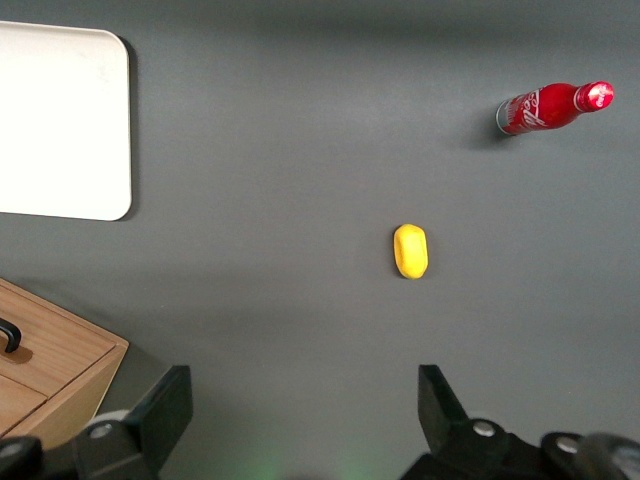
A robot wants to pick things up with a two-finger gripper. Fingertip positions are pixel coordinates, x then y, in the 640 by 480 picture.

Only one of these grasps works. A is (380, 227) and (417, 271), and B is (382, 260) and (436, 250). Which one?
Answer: B

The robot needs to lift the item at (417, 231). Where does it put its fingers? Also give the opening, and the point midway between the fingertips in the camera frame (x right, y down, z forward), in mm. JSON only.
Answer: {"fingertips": [[387, 252], [429, 247]], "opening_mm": 64, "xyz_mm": [126, 14, 578]}

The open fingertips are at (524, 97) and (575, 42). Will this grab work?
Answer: No

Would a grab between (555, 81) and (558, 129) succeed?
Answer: No

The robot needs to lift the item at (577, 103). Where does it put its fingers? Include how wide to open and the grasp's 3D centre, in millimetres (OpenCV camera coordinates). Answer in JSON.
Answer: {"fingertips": [[570, 77], [575, 125]], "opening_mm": 50, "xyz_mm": [265, -148, 408]}

